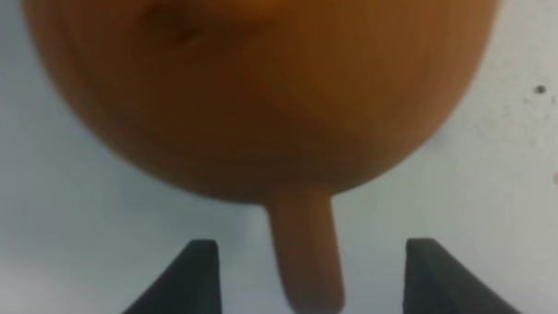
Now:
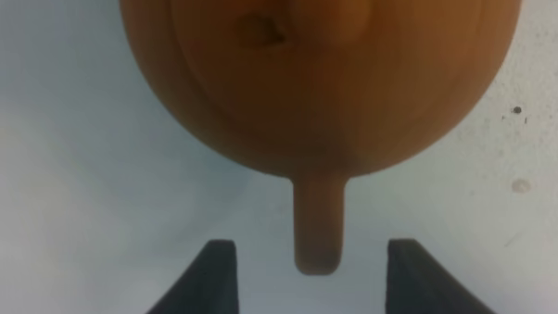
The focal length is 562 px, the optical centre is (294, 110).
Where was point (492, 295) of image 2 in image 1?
out of view
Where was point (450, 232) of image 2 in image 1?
[494, 244]
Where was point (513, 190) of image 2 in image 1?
[557, 183]
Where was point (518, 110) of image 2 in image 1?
[542, 90]
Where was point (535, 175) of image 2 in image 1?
out of view
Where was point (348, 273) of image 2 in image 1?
[386, 311]
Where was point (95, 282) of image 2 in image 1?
out of view
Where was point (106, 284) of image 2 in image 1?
out of view
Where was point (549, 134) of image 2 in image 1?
out of view
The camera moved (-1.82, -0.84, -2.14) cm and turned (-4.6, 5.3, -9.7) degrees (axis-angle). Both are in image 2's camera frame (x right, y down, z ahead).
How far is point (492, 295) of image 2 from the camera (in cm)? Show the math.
In image 1: out of view, so can't triangulate
Depth by eye ≈ 21.8 cm
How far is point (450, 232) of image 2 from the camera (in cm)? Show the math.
In image 1: (494, 244)
Lens distortion: small
Without the rotation = (494, 244) rotated by (4.6, -5.3, 9.7) degrees = (414, 220)
Parallax in x = 414 - 450 = -36 px
Pixels from centre = 414 - 294 = 120 px
Depth = (focal length * move right - pixels from centre * move ahead) / parallax = (562 * (-1.82) - 120 * (-2.14)) / (-36) = (-1022.84 - (-256.8)) / (-36) = -766.04 / (-36) = 21.3 cm
